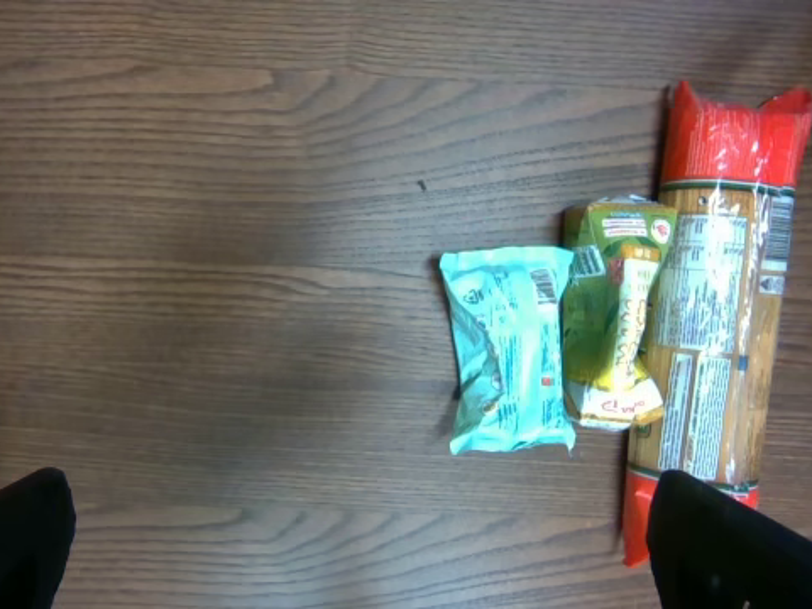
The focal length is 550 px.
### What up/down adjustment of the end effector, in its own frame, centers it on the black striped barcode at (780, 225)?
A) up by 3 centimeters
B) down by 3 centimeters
B

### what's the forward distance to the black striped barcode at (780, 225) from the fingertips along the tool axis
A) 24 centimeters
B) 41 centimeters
A

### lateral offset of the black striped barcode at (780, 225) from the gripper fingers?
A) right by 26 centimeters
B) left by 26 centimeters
A

